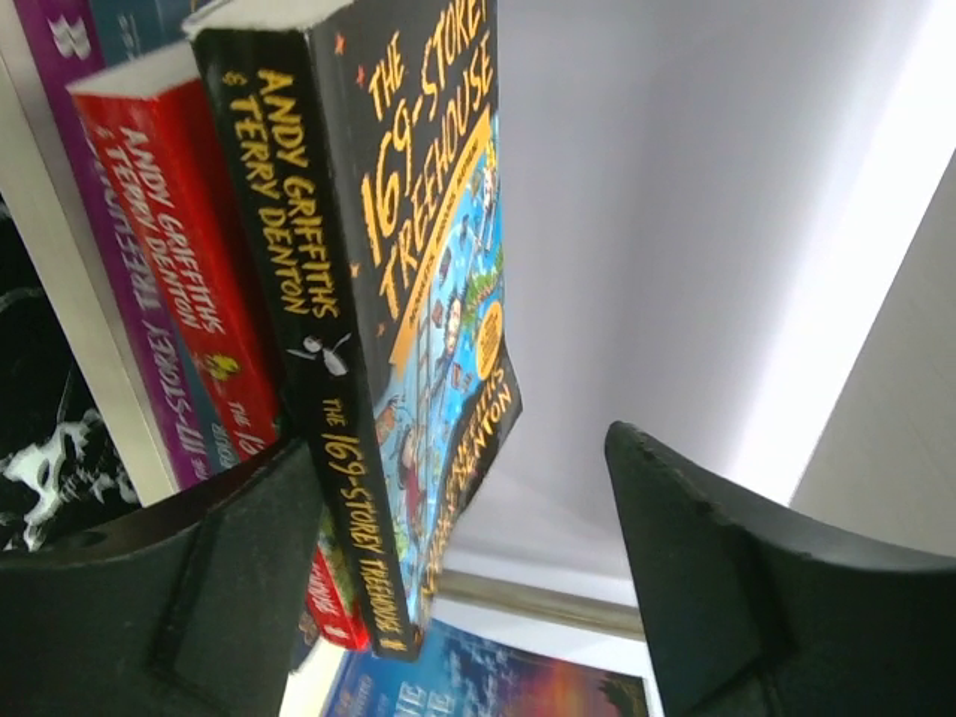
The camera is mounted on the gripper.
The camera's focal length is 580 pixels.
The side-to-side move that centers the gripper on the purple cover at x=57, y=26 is 0.081 m left.
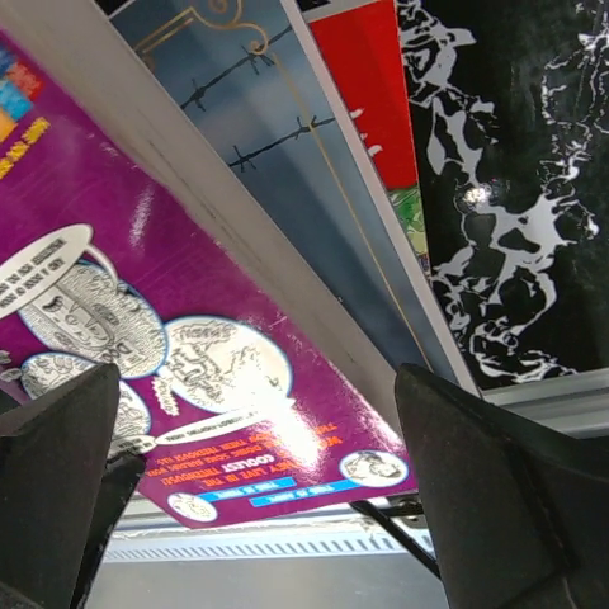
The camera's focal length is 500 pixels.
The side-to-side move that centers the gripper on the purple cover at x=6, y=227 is 0.067 m left.
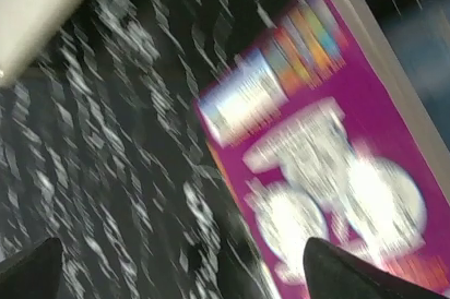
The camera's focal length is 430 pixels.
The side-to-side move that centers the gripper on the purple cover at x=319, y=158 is 0.080 m right.
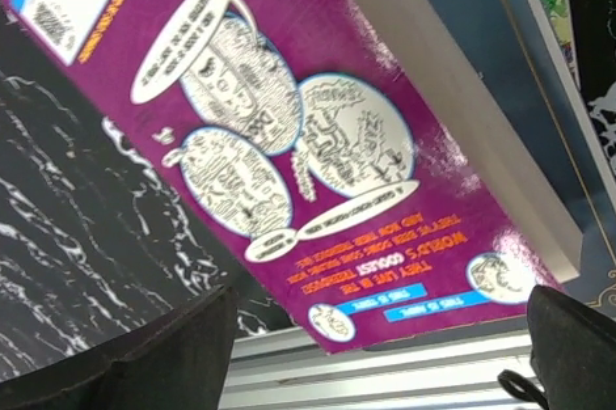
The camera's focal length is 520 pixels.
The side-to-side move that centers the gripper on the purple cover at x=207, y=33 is 0.055 m left.
